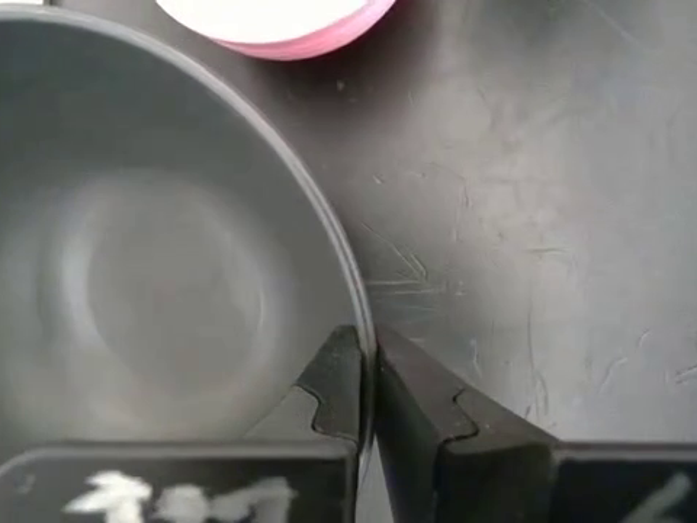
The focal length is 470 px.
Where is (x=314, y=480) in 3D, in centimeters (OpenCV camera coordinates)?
(-0.3, 1.6, 3.5)

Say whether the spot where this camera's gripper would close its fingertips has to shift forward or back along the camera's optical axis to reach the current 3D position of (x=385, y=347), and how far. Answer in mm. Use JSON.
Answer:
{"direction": "back", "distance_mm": 19}

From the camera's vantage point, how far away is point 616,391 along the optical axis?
24.7 cm

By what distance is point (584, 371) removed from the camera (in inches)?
9.87

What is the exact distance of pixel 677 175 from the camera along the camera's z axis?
0.245 metres

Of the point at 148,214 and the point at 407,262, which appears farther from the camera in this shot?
the point at 407,262

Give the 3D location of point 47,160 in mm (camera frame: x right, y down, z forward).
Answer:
(-91, -30, 135)

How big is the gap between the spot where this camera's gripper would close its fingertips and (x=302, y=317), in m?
0.029

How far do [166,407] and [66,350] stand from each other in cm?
3.9

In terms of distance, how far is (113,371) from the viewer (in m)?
0.154

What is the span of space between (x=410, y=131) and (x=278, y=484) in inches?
10.25

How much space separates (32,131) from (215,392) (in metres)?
0.095

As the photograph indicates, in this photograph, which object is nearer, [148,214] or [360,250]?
[148,214]

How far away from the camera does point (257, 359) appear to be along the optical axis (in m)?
0.146

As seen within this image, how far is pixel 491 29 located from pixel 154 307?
23.4 cm

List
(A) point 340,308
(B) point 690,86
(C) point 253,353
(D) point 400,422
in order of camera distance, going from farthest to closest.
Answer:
(B) point 690,86 → (C) point 253,353 → (A) point 340,308 → (D) point 400,422

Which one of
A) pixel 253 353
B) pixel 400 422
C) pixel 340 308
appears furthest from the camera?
pixel 253 353

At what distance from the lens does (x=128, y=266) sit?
0.151 metres

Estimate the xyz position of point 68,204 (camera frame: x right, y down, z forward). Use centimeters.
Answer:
(-9.0, -1.8, 14.5)

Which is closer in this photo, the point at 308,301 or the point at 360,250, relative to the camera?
the point at 308,301

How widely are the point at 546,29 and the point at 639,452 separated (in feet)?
0.912

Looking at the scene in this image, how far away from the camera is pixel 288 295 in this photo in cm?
13.6

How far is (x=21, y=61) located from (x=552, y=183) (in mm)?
240

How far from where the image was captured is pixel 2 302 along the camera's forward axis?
146mm

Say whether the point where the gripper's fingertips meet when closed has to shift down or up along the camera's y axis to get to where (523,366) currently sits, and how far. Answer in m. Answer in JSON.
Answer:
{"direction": "down", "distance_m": 0.037}

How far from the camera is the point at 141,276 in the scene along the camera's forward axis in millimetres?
151

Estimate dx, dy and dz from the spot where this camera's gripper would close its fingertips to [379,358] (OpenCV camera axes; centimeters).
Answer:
(0.3, -0.1, -2.1)
